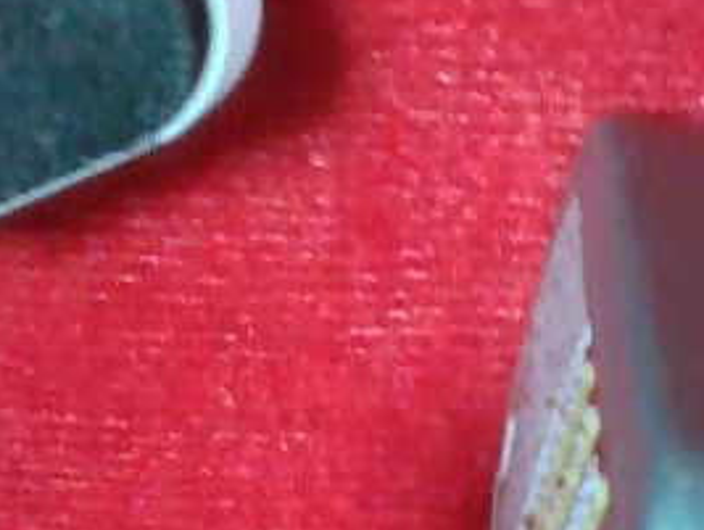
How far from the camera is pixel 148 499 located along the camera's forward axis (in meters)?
0.209

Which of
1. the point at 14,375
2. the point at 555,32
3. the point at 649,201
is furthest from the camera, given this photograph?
the point at 14,375

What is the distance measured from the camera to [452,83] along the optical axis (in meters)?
0.186

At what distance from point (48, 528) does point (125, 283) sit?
3.6 cm

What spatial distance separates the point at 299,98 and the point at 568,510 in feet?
0.269

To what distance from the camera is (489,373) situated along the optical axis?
198mm

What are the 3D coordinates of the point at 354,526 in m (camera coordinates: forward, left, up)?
(0.207, 0.000, -0.034)

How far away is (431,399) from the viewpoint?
0.200 meters

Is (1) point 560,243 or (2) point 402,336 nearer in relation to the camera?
(1) point 560,243

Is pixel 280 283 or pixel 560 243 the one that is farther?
pixel 280 283

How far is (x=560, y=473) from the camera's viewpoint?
0.126 meters

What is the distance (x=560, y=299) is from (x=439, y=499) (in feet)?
0.181

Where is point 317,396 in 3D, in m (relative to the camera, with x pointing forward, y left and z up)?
(0.201, 0.004, -0.016)

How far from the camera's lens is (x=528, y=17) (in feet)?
0.599

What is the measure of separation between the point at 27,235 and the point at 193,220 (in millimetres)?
20

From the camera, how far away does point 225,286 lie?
0.197 metres

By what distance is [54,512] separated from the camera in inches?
8.29

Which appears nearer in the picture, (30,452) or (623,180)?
(623,180)

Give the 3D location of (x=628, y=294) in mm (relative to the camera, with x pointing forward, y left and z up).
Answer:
(126, -22, -2)

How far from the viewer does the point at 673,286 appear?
127 millimetres

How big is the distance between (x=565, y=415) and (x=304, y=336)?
7.0 centimetres

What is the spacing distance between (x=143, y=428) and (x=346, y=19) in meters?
0.058

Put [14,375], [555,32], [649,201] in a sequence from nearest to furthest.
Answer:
[649,201] < [555,32] < [14,375]
